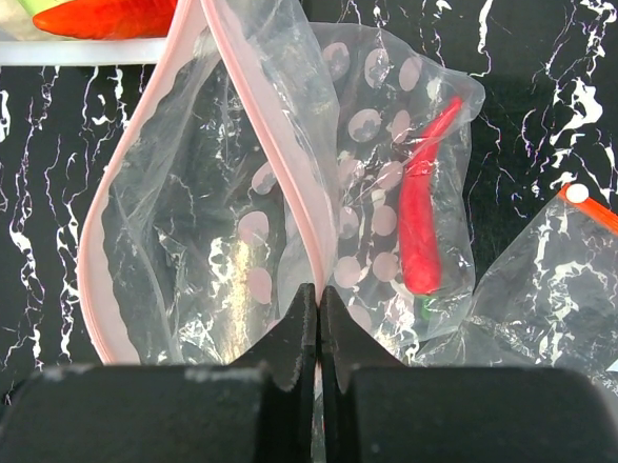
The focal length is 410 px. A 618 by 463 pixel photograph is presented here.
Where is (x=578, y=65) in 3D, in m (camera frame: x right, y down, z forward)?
(0.227, -0.140, 0.339)

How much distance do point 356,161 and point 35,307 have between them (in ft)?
1.230

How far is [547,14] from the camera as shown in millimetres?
343

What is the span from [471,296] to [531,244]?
6.8 cm

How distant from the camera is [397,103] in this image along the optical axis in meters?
0.480

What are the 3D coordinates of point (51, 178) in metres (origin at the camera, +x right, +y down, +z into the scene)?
(-0.262, -0.054, 0.426)

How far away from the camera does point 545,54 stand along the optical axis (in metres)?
0.343

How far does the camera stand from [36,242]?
0.430 meters

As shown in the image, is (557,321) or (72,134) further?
(72,134)

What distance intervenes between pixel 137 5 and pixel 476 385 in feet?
1.087

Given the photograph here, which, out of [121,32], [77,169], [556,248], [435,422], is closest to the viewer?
[435,422]

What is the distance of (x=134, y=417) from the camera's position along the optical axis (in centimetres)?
3.2

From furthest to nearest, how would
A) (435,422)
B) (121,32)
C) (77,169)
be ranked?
(77,169)
(121,32)
(435,422)

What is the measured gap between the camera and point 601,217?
337 mm

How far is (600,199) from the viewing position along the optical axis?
337 mm

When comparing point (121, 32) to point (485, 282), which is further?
point (485, 282)

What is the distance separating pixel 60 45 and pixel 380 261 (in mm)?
344

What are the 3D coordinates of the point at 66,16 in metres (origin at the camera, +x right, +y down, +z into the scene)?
(-0.147, -0.131, 0.256)

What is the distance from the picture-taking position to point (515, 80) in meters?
0.348

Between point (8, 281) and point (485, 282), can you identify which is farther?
point (8, 281)

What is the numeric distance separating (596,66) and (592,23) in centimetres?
3.6

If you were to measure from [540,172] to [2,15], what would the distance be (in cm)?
45.1

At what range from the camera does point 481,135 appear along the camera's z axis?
353mm
